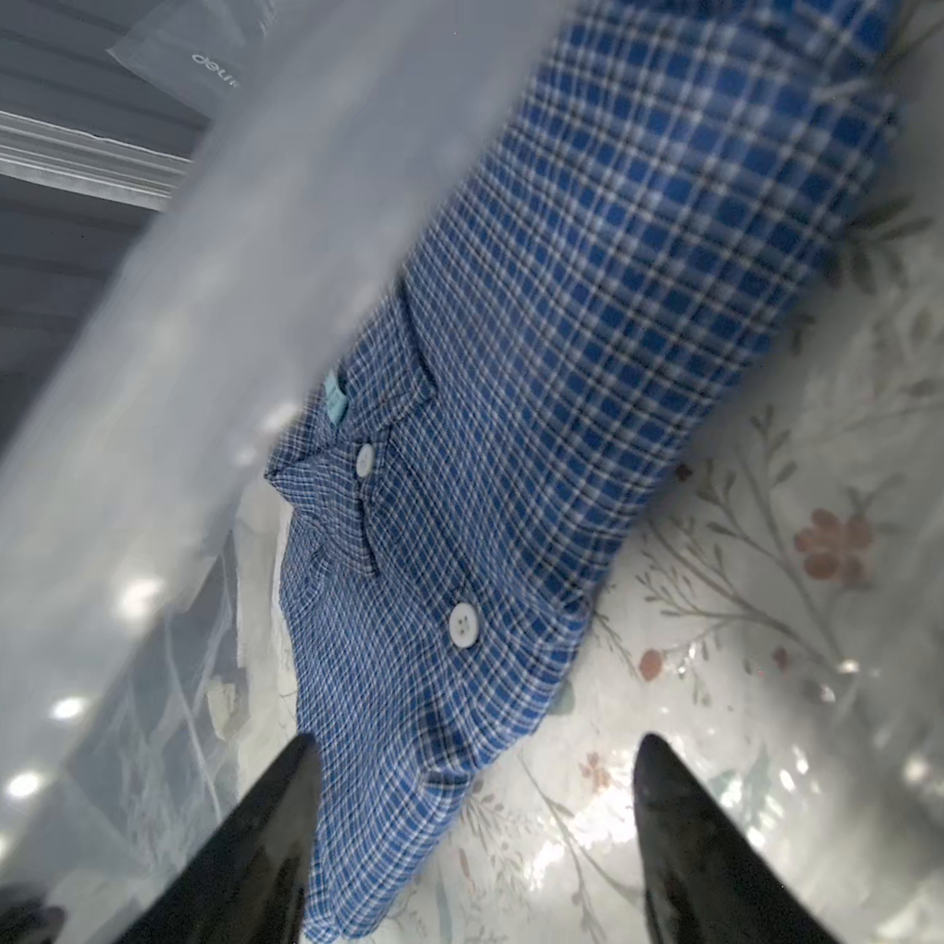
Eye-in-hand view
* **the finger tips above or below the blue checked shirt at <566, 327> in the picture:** Below.
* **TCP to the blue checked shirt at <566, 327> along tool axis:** 7.0 centimetres.
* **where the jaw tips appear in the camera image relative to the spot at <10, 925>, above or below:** Above.
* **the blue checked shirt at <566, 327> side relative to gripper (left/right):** Right.
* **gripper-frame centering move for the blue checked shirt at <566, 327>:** 1.9 centimetres to the right, then 5.8 centimetres up.
